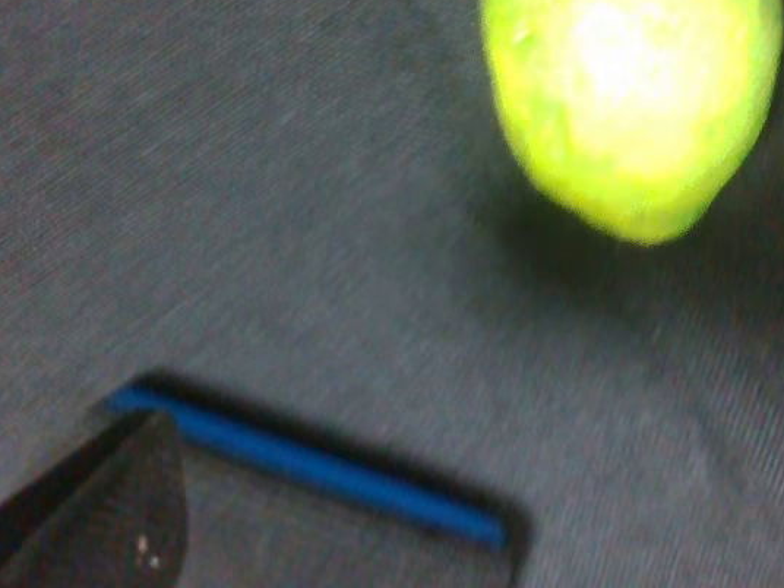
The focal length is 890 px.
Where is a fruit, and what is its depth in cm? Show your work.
Position in the image: (634, 16)
Opposite edges: (489, 65), (777, 65)
Size in the image = 777 − 489 = 288 px
Physical size ≈ 6.0 cm
Depth = focal length × physical size ÷ size in the image = 890 × 6.0 ÷ 288 = 18.5 cm
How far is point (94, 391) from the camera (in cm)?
24.4
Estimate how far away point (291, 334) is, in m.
0.24
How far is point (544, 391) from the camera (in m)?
0.25
